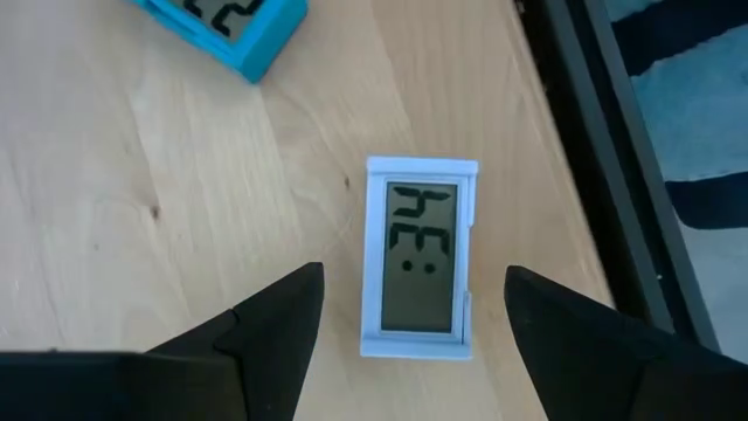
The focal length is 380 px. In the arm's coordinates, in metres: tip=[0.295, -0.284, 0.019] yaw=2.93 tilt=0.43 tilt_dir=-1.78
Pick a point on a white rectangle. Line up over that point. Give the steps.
White rectangle: at (422, 256)
Going straight down, the gripper lands at: (410, 277)
Offset right in the picture ≈ 0.004 m
Offset up in the picture ≈ 0.006 m
Picture right, in the arm's axes = (cos(yaw), sin(yaw)) = (cos(2.93), sin(2.93)) = (-0.978, 0.210)
Picture up, in the arm's axes = (-sin(yaw), cos(yaw)) = (-0.210, -0.978)
Move = offset right × picture right + offset up × picture up = 0.004 × (-0.978, 0.210) + 0.006 × (-0.210, -0.978) = (-0.005, -0.005) m
Goal = tip + move = (0.295, -0.284) + (-0.005, -0.005) = (0.290, -0.289) m
Distance to move = √((-0.005)² + (-0.005)²) = 0.007 m
Lined up already (within 0.02 m)? 0.007 < 0.02, so yes
